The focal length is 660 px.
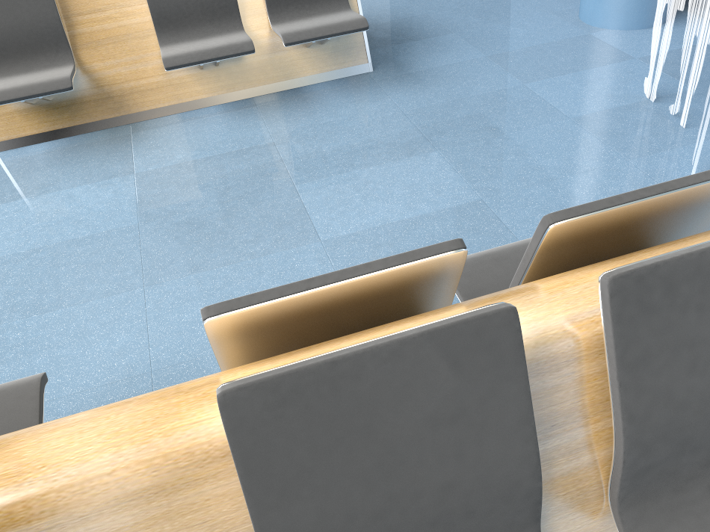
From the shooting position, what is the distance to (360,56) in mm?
4122

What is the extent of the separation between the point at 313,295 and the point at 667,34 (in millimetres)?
2882

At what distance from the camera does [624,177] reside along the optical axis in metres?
2.94

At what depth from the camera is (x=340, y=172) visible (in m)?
3.21

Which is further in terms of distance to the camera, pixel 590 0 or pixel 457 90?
pixel 590 0

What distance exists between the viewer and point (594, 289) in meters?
1.23

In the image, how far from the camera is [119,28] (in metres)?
3.75

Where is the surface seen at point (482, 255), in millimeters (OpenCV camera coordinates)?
(374, -30, 1944)

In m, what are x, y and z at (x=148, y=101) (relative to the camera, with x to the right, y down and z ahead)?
(-1.21, -0.96, 3.89)

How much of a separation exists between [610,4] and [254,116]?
2.40 meters

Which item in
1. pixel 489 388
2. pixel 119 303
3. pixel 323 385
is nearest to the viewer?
pixel 323 385

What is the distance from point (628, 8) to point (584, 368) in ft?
12.3

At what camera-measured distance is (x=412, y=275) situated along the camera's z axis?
122cm

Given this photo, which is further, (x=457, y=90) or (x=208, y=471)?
(x=457, y=90)

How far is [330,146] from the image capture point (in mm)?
3433

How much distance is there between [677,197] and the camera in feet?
4.27

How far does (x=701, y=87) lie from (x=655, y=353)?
2969 millimetres

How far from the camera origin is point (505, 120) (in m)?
3.47

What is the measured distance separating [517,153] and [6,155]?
279 centimetres

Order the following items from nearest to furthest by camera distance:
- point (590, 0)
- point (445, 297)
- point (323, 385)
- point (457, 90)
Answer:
1. point (323, 385)
2. point (445, 297)
3. point (457, 90)
4. point (590, 0)

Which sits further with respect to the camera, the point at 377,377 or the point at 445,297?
the point at 445,297

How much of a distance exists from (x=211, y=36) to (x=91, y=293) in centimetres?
186

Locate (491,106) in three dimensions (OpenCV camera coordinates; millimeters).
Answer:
(746, -872, 3617)
